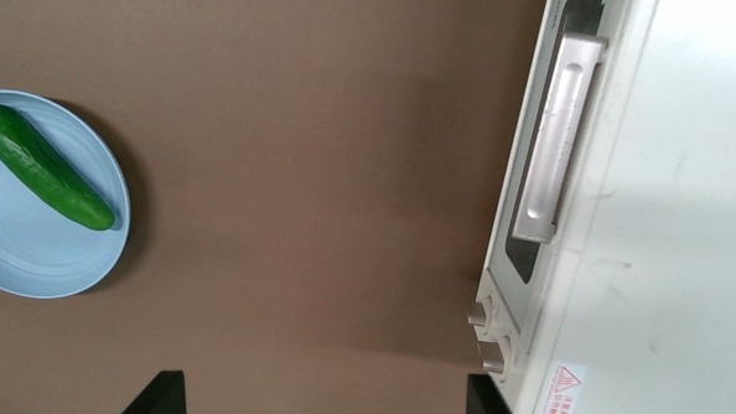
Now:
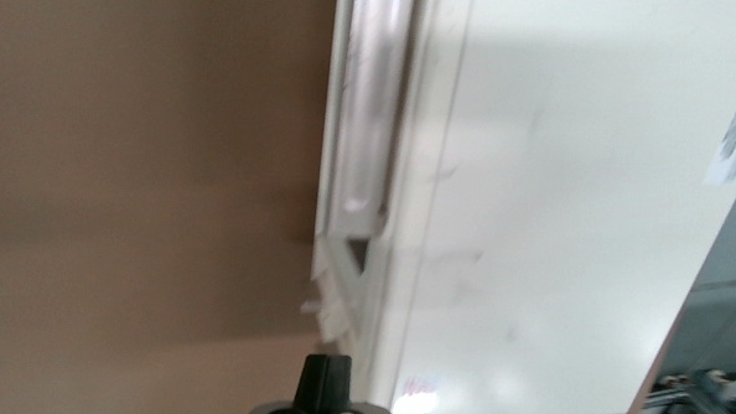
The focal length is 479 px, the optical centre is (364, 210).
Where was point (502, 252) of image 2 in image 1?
[648, 266]
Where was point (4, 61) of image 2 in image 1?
[293, 115]
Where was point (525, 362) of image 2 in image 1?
[667, 379]
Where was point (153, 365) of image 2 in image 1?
[331, 360]
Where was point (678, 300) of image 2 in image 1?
out of view
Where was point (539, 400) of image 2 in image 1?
out of view
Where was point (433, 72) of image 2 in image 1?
[602, 122]
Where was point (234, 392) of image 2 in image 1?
[388, 403]
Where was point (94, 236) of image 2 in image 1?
[316, 244]
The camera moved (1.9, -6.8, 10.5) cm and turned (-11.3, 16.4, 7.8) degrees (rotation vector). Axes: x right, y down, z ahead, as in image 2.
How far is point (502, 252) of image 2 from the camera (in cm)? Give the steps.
Same point in image 1: (648, 266)
Lens distortion: small
Without the rotation = (648, 266) rotated by (11.3, -16.4, -7.8) degrees = (485, 144)
Shift in y = 144 - 252 = -108 px
Pixels from centre = 144 - 210 = -66 px
Depth = (focal length * move down - pixels from centre * move ahead) / shift = (479 * (-6.8) - (-66) * 10.5) / (-108) = (-3257.2 - (-693)) / (-108) = -2564.2 / (-108) = 23.7 cm
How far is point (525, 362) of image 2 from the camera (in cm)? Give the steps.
Same point in image 1: (667, 379)
Lens distortion: small
Without the rotation = (667, 379) rotated by (11.3, -16.4, -7.8) degrees = (504, 237)
Shift in y = 237 - 362 = -125 px
Pixels from centre = 237 - 210 = 27 px
Depth = (focal length * move down - pixels from centre * move ahead) / shift = (479 * (-6.8) - 27 * 10.5) / (-125) = (-3257.2 - 283.5) / (-125) = -3540.7 / (-125) = 28.3 cm
